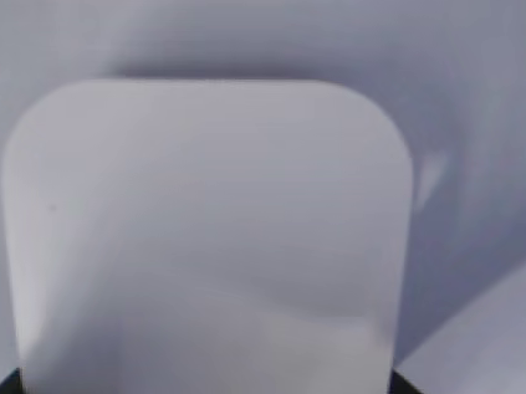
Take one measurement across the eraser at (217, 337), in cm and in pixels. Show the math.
Actual span ≈ 6.2 cm
Opposite edges: (16, 337), (393, 337)
Span in pixels = 393 − 16 = 377 px
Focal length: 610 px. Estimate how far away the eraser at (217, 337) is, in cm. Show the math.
Depth = focal length × actual span ÷ span in pixels = 610 × 6.2 ÷ 377 = 10.0 cm
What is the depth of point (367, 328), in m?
0.100
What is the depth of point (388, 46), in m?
0.102
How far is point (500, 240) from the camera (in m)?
0.118
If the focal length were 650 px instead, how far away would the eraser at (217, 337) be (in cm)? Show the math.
Depth = focal length × actual span ÷ span in pixels = 650 × 6.2 ÷ 377 = 10.7 cm
